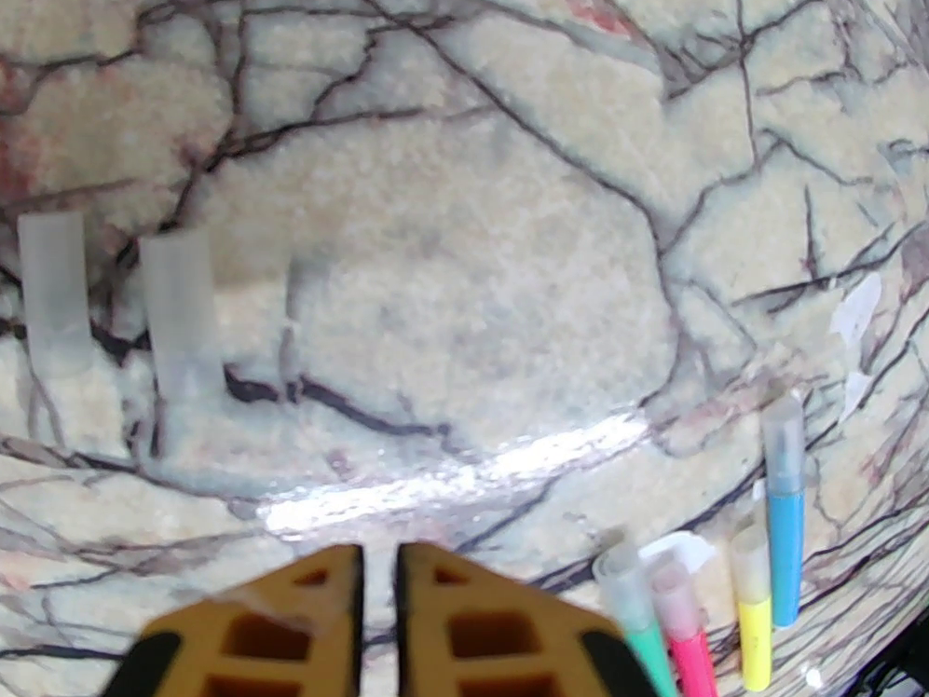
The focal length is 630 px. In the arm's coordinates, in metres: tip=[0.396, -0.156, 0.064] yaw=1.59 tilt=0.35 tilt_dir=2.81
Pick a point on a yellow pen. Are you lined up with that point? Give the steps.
Yellow pen: pixel (750, 546)
Going straight down, the gripper lands at: (321, 415)
Gap right in the picture: about 0.157 m
Gap up in the picture: about -0.074 m
Picture right, in the arm's axes = (cos(yaw), sin(yaw)) = (cos(1.59), sin(1.59)) = (-0.019, 1.000)
Picture up, in the arm's axes = (-sin(yaw), cos(yaw)) = (-1.000, -0.019)
Move = gap right * picture right + gap up * picture up = 0.157 * (-0.019, 1.000) + (-0.074) * (-1.000, -0.019) = (0.071, 0.158) m
Goal = tip + move = (0.396, -0.156) + (0.071, 0.158) = (0.467, 0.002) m
Distance to move = sqrt(0.071^2 + 0.158^2) = 0.173 m
Lined up (within 0.02 m)? 0.173 >= 0.02, so no
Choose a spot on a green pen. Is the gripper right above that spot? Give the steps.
Green pen: pixel (618, 569)
Going straight down, the gripper lands at: (321, 415)
Gap right in the picture: about 0.090 m
Gap up in the picture: about -0.062 m
Picture right, in the arm's axes = (cos(yaw), sin(yaw)) = (cos(1.59), sin(1.59)) = (-0.019, 1.000)
Picture up, in the arm's axes = (-sin(yaw), cos(yaw)) = (-1.000, -0.019)
Move = gap right * picture right + gap up * picture up = 0.090 * (-0.019, 1.000) + (-0.062) * (-1.000, -0.019) = (0.060, 0.091) m
Goal = tip + move = (0.396, -0.156) + (0.060, 0.091) = (0.456, -0.065) m
Distance to move = sqrt(0.060^2 + 0.091^2) = 0.109 m
Lined up (within 0.02 m)? 0.109 >= 0.02, so no
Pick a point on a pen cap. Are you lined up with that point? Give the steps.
Pen cap: pixel (784, 433)
Going straight down, the gripper lands at: (321, 415)
Gap right in the picture: about 0.149 m
Gap up in the picture: about -0.022 m
Picture right, in the arm's axes = (cos(yaw), sin(yaw)) = (cos(1.59), sin(1.59)) = (-0.019, 1.000)
Picture up, in the arm's axes = (-sin(yaw), cos(yaw)) = (-1.000, -0.019)
Move = gap right * picture right + gap up * picture up = 0.149 * (-0.019, 1.000) + (-0.022) * (-1.000, -0.019) = (0.019, 0.149) m
Goal = tip + move = (0.396, -0.156) + (0.019, 0.149) = (0.415, -0.007) m
Distance to move = sqrt(0.019^2 + 0.149^2) = 0.150 m
Lined up (within 0.02 m)? 0.150 >= 0.02, so no
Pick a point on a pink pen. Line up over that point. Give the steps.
Pink pen: pixel (676, 603)
Going straight down, the gripper lands at: (321, 415)
Gap right in the picture: about 0.117 m
Gap up in the picture: about -0.083 m
Picture right, in the arm's axes = (cos(yaw), sin(yaw)) = (cos(1.59), sin(1.59)) = (-0.019, 1.000)
Picture up, in the arm's axes = (-sin(yaw), cos(yaw)) = (-1.000, -0.019)
Move = gap right * picture right + gap up * picture up = 0.117 * (-0.019, 1.000) + (-0.083) * (-1.000, -0.019) = (0.081, 0.119) m
Goal = tip + move = (0.396, -0.156) + (0.081, 0.119) = (0.477, -0.037) m
Distance to move = sqrt(0.081^2 + 0.119^2) = 0.144 m
Lined up to begin with (within 0.02 m)? 0.144 >= 0.02, so no
